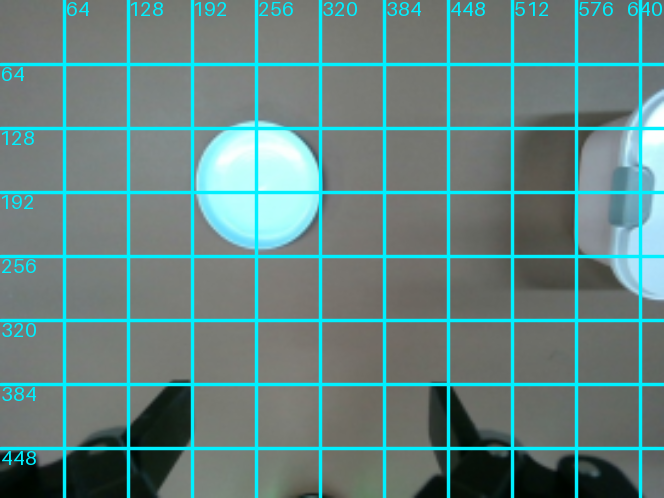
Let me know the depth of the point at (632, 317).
614 mm

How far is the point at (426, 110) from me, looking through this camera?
575 mm

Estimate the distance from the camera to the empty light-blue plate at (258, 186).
602 mm

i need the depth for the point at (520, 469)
98 mm

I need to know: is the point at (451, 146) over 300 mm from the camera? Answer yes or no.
yes

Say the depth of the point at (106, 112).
598 mm

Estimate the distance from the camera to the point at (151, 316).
653 mm

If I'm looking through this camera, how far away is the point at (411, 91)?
571 mm

